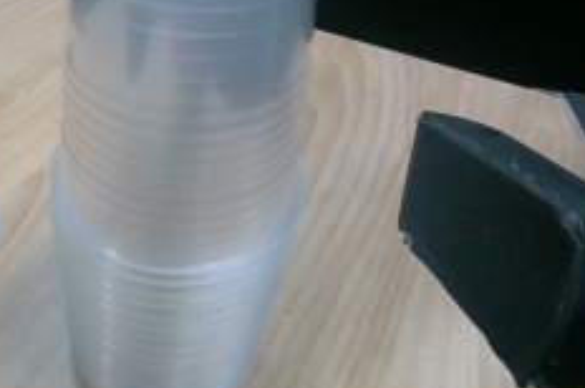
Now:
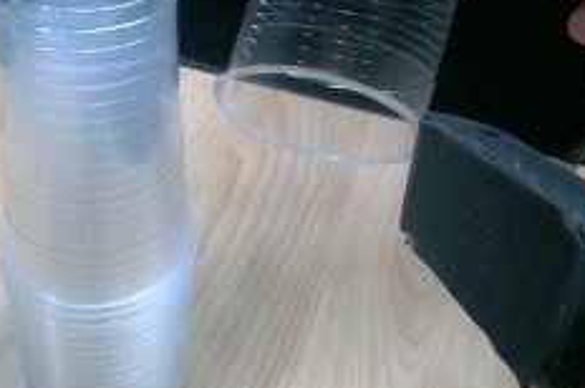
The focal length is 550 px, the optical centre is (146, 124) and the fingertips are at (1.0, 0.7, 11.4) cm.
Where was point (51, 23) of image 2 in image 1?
out of view
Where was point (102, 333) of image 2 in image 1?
[170, 305]
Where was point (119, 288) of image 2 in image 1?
[199, 252]
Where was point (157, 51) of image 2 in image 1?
out of view
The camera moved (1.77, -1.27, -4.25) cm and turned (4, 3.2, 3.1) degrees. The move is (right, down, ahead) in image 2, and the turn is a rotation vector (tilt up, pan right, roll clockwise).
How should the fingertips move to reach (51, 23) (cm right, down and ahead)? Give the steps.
In image 1: out of view, so can't triangulate
Depth ≈ 12.9 cm
Right of the camera = (x - centre x) × depth / focal length = (51 - 146) × 12.9 / 550 = -2.2 cm
Down from the camera = (y - centre y) × depth / focal length = (23 - 124) × 12.9 / 550 = -2.4 cm
From the fingertips = (right, down, depth) - fingertips = (-2.2, -2.4, 12.9) - (1.0, 0.7, 11.4) = (-3.2, -3.1, 1.5) cm
Would closing now pinch that exact spot? no
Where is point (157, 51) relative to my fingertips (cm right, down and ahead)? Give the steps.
In image 1: out of view, so can't triangulate
Depth ≈ 14.4 cm
Right of the camera = (x - centre x) × depth / focal length = (157 - 146) × 14.4 / 550 = 0.3 cm
Down from the camera = (y - centre y) × depth / focal length = (51 - 124) × 14.4 / 550 = -1.9 cm
From the fingertips = (right, down, depth) - fingertips = (0.3, -1.9, 14.4) - (1.0, 0.7, 11.4) = (-0.7, -2.6, 3.0) cm
Would closing now pinch that exact spot? no
